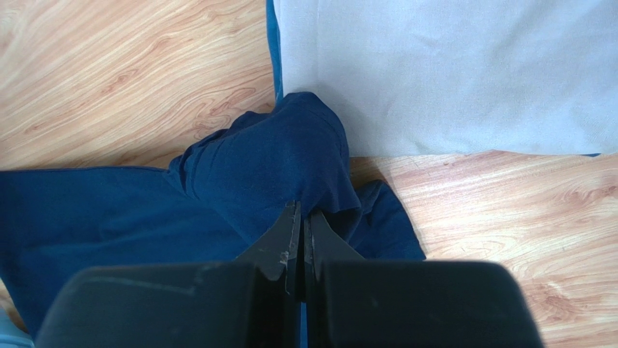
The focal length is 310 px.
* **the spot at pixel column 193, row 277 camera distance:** 0.034 m
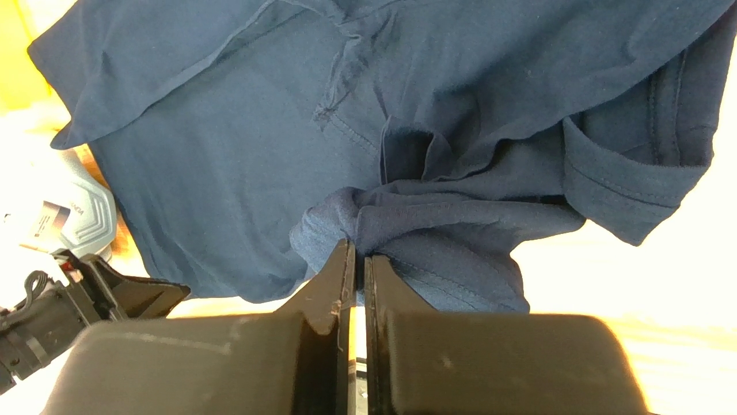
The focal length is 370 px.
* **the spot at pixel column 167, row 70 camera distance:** 0.337 m
